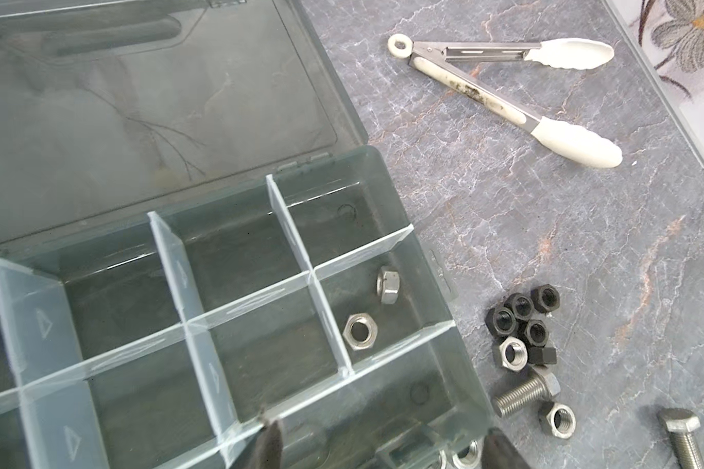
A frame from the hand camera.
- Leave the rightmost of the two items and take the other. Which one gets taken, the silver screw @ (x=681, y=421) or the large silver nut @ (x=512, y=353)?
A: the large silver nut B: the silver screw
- A
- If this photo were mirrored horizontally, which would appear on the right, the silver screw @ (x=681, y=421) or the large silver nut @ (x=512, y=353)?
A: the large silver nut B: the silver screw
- A
